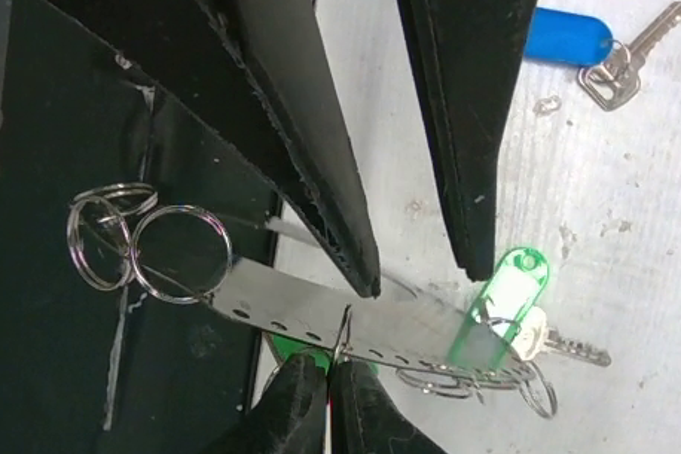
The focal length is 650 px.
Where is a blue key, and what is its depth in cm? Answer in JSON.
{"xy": [570, 37], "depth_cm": 27.4}
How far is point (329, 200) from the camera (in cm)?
12.3
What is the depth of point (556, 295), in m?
0.290
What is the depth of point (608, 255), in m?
0.286
